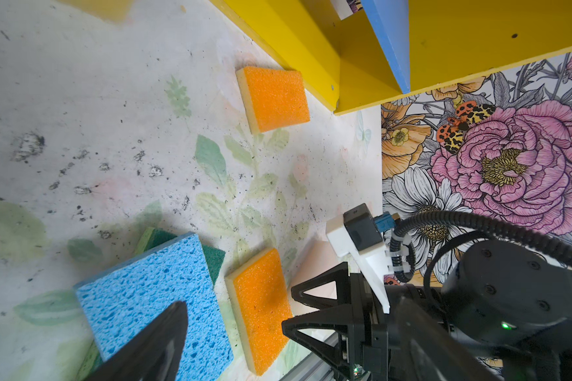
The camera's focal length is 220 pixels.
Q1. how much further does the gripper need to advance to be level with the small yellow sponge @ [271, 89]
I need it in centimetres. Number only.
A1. 24.4

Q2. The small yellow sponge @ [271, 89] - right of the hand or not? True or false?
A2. false

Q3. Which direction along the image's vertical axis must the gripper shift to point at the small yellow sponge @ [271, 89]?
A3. up

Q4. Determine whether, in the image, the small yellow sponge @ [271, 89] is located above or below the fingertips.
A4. above

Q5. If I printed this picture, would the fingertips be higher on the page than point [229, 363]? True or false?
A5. true

